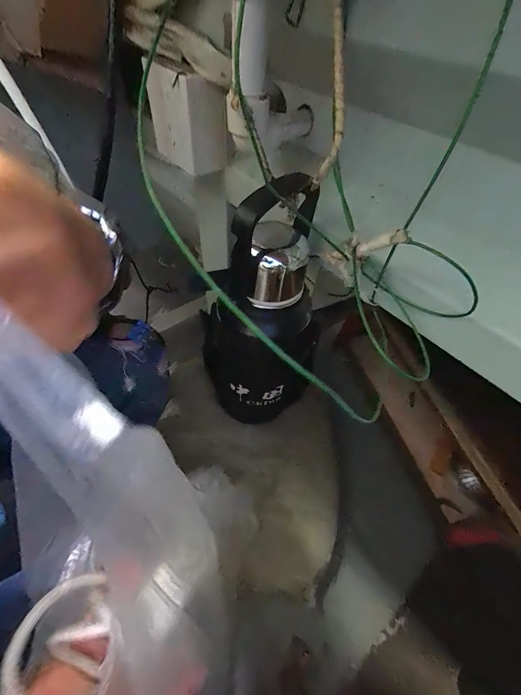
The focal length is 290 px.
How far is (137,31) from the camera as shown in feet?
0.928

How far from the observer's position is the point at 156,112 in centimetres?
32.7

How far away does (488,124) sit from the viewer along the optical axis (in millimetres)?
171

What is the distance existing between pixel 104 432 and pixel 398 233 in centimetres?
20.0

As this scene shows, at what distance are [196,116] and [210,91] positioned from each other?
0.107 feet

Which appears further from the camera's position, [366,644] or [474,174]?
[366,644]

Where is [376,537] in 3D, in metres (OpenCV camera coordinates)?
(0.204, 0.334, 0.508)

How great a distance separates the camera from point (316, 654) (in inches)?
16.36

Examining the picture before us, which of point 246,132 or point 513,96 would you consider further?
point 246,132

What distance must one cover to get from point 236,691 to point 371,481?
1.153ft

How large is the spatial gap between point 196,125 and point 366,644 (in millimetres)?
712

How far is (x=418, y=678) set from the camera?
410mm

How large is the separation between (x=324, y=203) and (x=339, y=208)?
0.57 inches

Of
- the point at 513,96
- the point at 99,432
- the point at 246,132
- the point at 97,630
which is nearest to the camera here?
the point at 99,432

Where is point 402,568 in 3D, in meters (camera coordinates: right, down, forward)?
(0.240, 0.373, 0.488)

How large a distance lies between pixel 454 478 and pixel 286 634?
0.382 metres

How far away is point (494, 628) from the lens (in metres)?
0.435

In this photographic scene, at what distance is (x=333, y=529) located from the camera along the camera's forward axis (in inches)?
17.23

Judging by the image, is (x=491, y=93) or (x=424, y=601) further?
(x=424, y=601)

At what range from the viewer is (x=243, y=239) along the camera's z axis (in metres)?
0.214

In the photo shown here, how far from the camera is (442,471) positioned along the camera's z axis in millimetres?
538

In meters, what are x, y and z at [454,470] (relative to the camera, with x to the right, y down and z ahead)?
(0.355, 0.226, 0.528)

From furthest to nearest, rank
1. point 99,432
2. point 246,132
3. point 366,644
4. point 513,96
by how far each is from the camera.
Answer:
1. point 366,644
2. point 246,132
3. point 513,96
4. point 99,432
